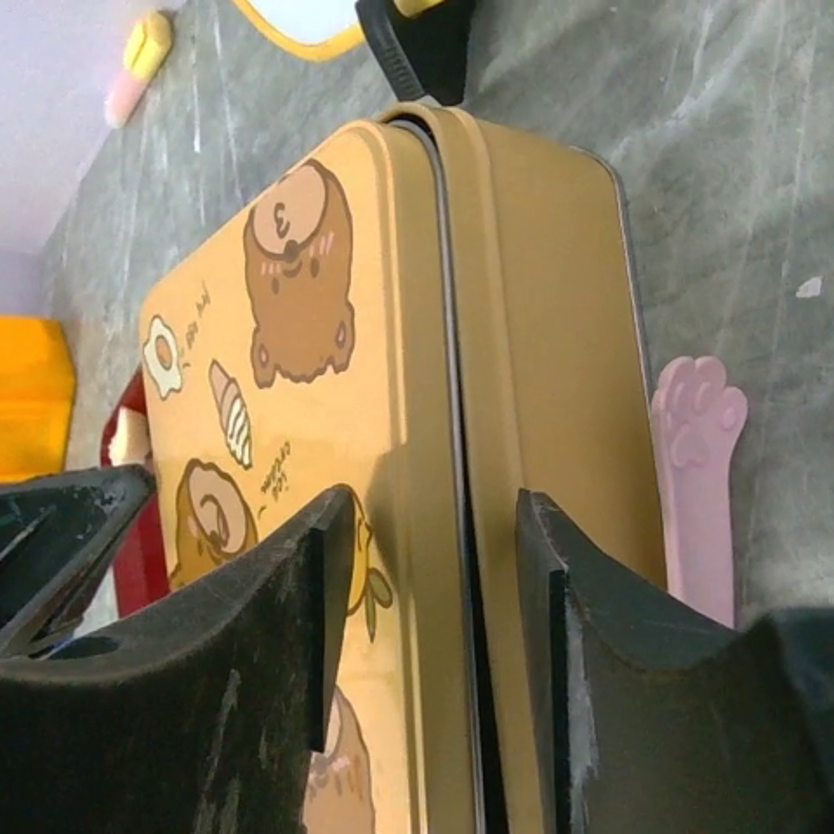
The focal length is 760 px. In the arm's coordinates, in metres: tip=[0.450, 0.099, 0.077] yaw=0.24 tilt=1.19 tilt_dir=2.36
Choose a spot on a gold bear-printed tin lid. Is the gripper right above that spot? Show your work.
Gold bear-printed tin lid: pixel (294, 317)
Spot straight below the gripper: (434, 508)
Error right in the image ~ -0.043 m
Error up in the image ~ 0.043 m
Image right, in the arm's axes = (cos(yaw), sin(yaw)) = (cos(0.24), sin(0.24)) = (0.971, 0.238)
Image up, in the arm's axes = (-sin(yaw), cos(yaw)) = (-0.238, 0.971)
Move = error right * image right + error up * image up = -0.043 * (0.971, 0.238) + 0.043 * (-0.238, 0.971) = (-0.052, 0.032) m
Target = tip + move = (0.450, 0.099) + (-0.052, 0.032) = (0.398, 0.131) m
Length of the move = sqrt((-0.052)**2 + 0.032**2) = 0.061 m
Lined up (within 0.02 m)? 0.061 >= 0.02, so no
